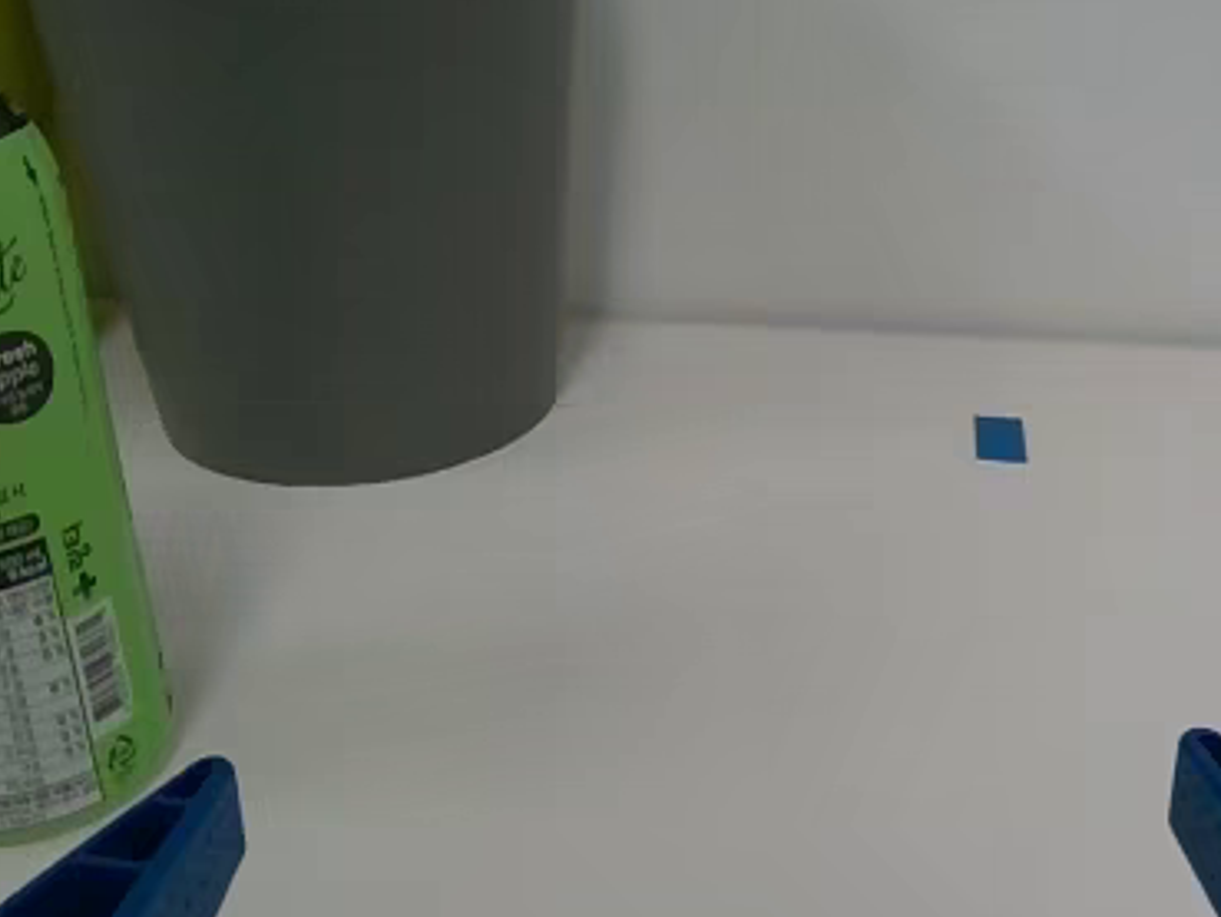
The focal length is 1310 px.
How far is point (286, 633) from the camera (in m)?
0.385
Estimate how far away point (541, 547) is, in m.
0.430
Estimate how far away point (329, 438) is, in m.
0.457
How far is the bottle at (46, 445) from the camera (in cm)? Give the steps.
True span ≈ 16.0 cm
Edge pixels: (46, 140), (46, 835)
Span in the image = 835 - 140 = 695 px
Distance = focal length × true span / span in the image = 1310 × 16.0 / 695 = 30.2 cm
